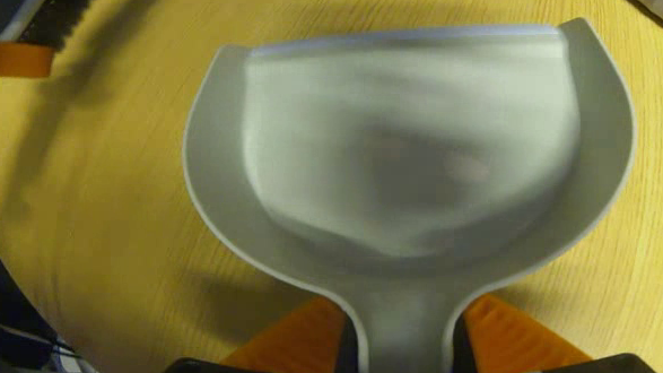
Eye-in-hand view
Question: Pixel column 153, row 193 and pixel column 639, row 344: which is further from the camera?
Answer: pixel column 153, row 193

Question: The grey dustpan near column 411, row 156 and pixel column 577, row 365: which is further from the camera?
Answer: grey dustpan near column 411, row 156

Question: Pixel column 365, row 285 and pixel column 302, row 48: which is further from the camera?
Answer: pixel column 302, row 48

